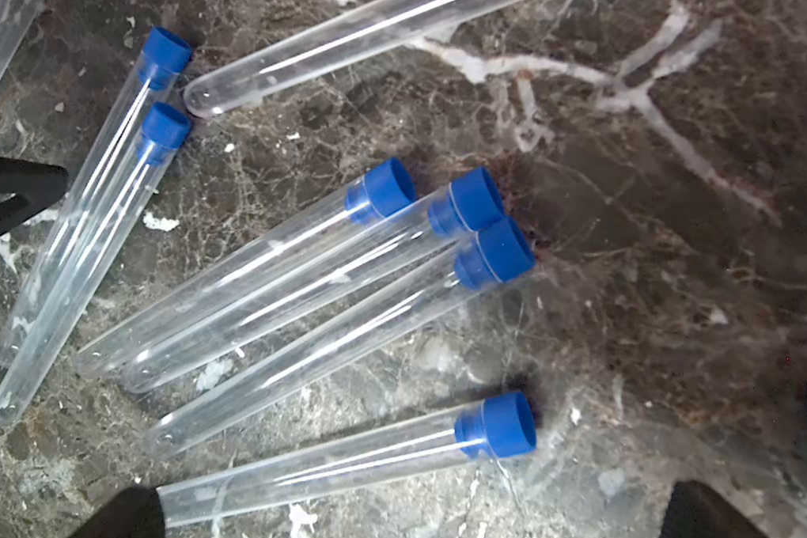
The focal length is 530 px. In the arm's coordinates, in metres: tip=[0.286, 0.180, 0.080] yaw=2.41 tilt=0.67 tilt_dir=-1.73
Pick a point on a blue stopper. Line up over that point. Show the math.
Blue stopper: at (493, 430)
Where the gripper would land: (487, 427)
Gap right in the picture ≈ 0.001 m
Gap up in the picture ≈ 0.000 m
Picture right, in the arm's axes = (cos(yaw), sin(yaw)) = (cos(2.41), sin(2.41)) = (-0.744, 0.668)
Picture up, in the arm's axes = (-sin(yaw), cos(yaw)) = (-0.668, -0.744)
Move = gap right × picture right + gap up × picture up = 0.001 × (-0.744, 0.668) + 0.000 × (-0.668, -0.744) = (-0.001, 0.001) m
Goal = tip + move = (0.286, 0.180) + (-0.001, 0.001) = (0.285, 0.181) m
Distance to move = √((-0.001)² + 0.001²) = 0.001 m
Lined up before the move (within 0.02 m)? 0.001 < 0.02, so yes
